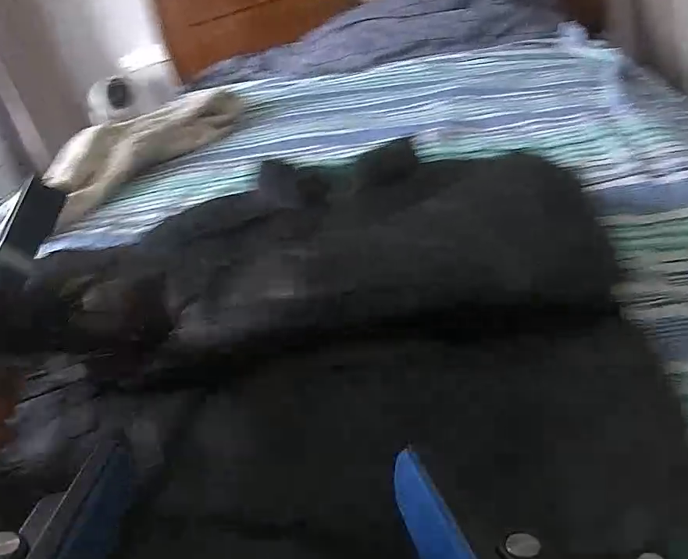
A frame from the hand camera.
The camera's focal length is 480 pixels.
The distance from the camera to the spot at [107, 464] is 3.7 in.
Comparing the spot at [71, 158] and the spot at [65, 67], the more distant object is the spot at [65, 67].
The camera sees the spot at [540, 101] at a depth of 31.1 in.
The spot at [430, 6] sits 53.1 in from the camera.
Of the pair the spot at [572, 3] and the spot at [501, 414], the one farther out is the spot at [572, 3].
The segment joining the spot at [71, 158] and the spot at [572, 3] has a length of 67.7 in.
